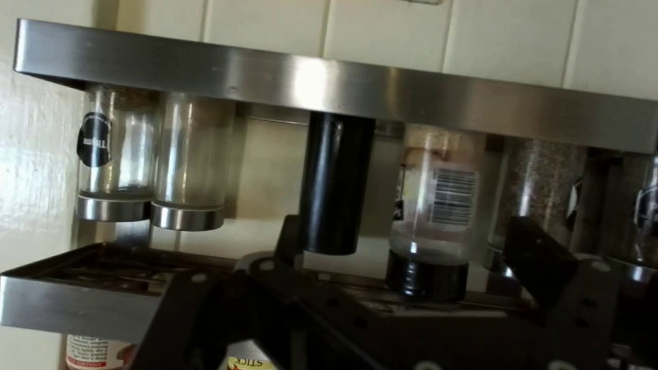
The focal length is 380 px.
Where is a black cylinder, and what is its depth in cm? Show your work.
Location: (336, 179)
Opposite edges: (302, 180), (365, 188)
Apparent size = √((365 − 302)² + (188 − 180)²) = 64 px
Actual size ≈ 3.8 cm
Distance = focal length × actual size / apparent size = 380 × 3.8 / 64 = 22.6 cm
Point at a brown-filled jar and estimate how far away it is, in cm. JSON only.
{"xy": [536, 190], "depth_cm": 20.8}
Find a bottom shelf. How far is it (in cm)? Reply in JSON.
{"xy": [82, 306], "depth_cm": 18.7}
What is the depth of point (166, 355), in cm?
8.1
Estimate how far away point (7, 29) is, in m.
0.248
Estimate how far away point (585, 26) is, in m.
0.259
